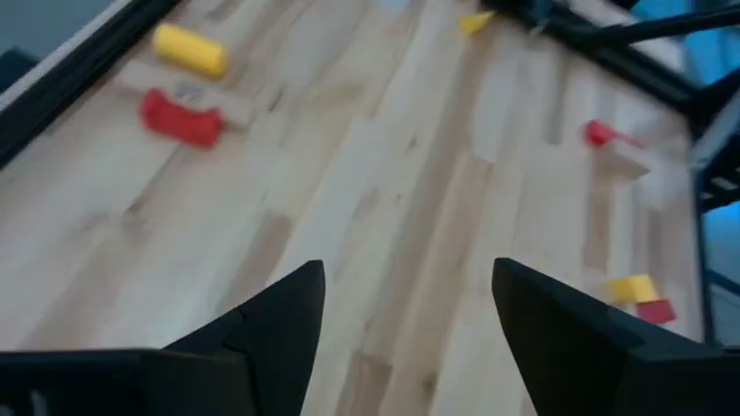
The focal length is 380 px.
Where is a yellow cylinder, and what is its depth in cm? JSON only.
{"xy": [183, 46], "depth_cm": 36.0}
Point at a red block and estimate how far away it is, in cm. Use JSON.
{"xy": [193, 126], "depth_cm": 34.2}
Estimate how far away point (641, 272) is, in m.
0.463
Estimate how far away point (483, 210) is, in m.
0.425
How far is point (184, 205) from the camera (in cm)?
32.8
